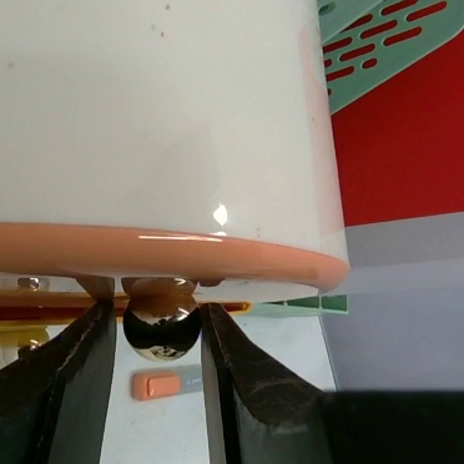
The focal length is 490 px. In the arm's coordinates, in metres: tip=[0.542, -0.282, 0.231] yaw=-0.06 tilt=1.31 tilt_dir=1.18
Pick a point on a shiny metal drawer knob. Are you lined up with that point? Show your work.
Shiny metal drawer knob: at (160, 328)
Where the gripper would land if lowered vertically: (156, 311)
Offset right in the picture ~ -0.009 m
Offset up in the picture ~ -0.007 m
Picture right, in the arm's axes = (cos(yaw), sin(yaw)) = (cos(-0.06), sin(-0.06)) = (0.998, -0.060)
Picture up, in the arm's axes = (-sin(yaw), cos(yaw)) = (0.060, 0.998)
Move = offset right * picture right + offset up * picture up = -0.009 * (0.998, -0.060) + (-0.007) * (0.060, 0.998) = (-0.009, -0.006) m
New position = tip + move = (0.542, -0.282) + (-0.009, -0.006) = (0.533, -0.288) m
Length of the move = sqrt((-0.009)**2 + (-0.006)**2) = 0.011 m
Lined up (within 0.02 m)? 0.011 < 0.02, so yes
